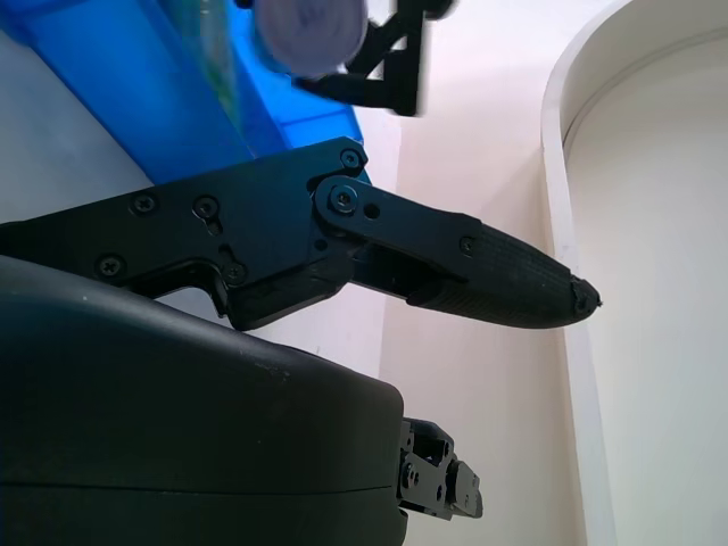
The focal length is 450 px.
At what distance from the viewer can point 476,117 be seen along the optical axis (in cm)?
100.6

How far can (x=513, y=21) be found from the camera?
1057 millimetres

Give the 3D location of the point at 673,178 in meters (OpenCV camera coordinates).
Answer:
(0.535, -0.171, 0.788)

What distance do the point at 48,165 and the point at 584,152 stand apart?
2.948ft

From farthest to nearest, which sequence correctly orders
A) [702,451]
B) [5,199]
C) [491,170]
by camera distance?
[491,170] > [702,451] > [5,199]

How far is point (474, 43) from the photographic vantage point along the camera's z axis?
1075mm

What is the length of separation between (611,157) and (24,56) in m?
0.90

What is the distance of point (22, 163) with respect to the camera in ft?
0.63

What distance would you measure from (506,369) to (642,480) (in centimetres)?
24.7

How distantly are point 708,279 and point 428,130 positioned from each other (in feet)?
2.06

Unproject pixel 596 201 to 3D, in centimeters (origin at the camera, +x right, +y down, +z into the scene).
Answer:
(41.6, -13.5, 83.0)

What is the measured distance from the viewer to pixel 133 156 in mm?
238

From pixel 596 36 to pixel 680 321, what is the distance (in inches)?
20.79

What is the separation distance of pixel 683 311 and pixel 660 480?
0.26 metres

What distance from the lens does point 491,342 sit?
795 mm

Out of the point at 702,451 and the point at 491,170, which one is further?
the point at 491,170

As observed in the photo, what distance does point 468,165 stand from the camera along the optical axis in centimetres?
97.3

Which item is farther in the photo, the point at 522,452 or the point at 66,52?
the point at 522,452

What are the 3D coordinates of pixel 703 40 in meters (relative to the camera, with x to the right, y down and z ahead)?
(0.629, -0.446, 0.845)

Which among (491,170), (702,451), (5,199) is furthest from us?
(491,170)

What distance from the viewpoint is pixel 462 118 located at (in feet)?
3.34

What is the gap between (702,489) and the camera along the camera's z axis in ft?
2.02

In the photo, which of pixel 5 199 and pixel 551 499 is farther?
pixel 551 499
